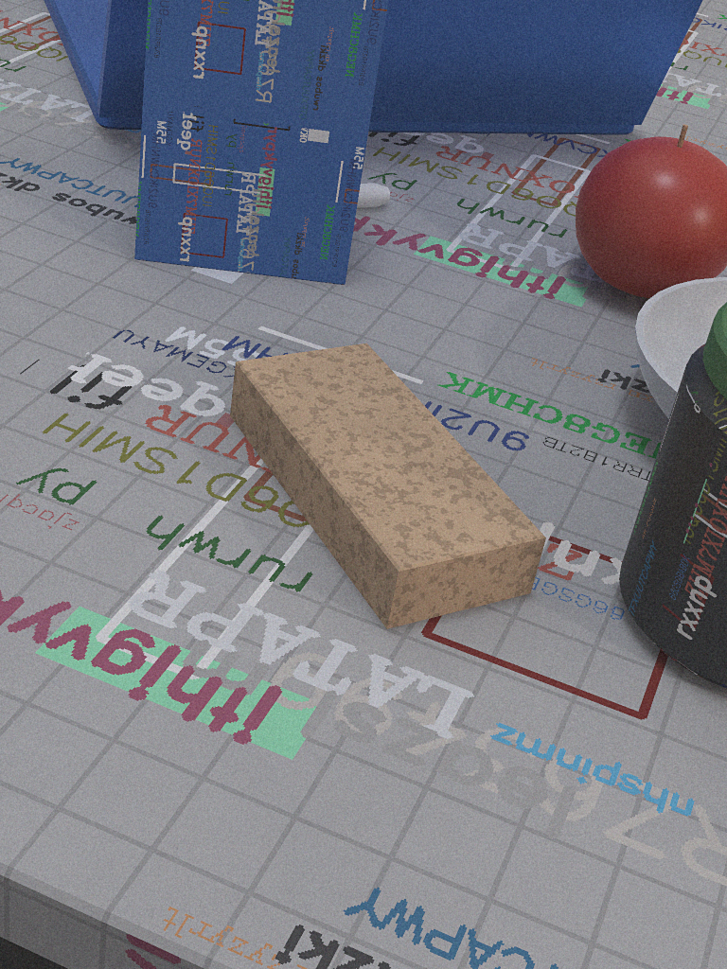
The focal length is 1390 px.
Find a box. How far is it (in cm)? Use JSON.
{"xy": [384, 484], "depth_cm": 47.2}
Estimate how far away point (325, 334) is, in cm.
60.1
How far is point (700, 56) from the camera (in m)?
1.007
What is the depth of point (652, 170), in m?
0.630
